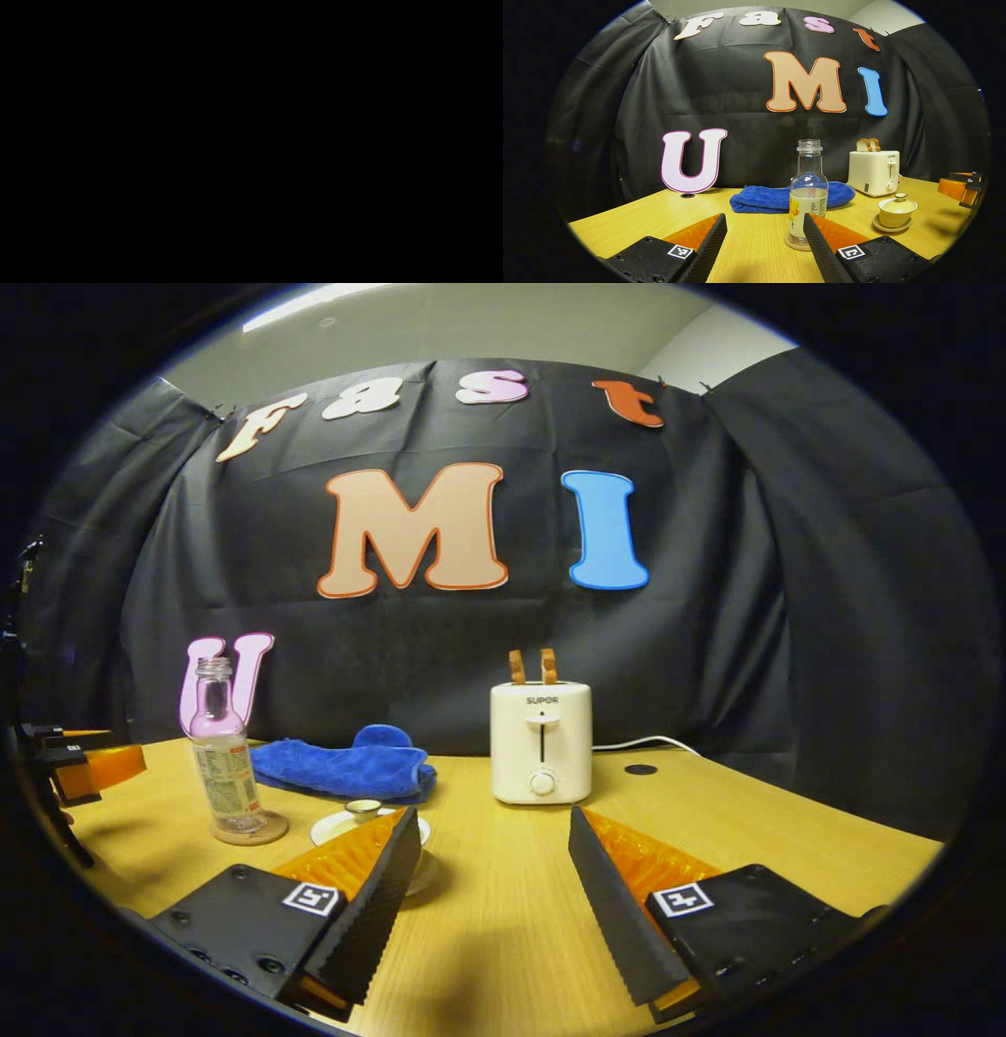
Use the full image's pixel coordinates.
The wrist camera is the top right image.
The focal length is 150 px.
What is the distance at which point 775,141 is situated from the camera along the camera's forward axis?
1.894 ft

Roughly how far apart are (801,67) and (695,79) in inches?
18.25

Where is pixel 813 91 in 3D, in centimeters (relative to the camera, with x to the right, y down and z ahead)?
(24.3, -24.2, 56.5)

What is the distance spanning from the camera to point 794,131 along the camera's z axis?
57.7cm

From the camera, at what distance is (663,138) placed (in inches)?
21.71

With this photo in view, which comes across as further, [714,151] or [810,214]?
[714,151]

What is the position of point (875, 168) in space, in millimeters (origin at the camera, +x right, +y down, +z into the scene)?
(357, 86, 336)

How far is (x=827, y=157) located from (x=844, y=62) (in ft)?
1.798

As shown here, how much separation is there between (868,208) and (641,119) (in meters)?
0.890

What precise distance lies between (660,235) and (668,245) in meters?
0.219

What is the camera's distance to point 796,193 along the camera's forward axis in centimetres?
16.7

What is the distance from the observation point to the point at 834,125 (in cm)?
56.4

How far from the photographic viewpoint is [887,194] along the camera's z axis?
1.033ft

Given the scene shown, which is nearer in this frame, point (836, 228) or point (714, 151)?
point (836, 228)

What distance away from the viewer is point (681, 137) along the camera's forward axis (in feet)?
1.857

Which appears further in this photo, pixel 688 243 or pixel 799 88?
pixel 799 88

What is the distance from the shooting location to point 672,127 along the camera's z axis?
1.859ft
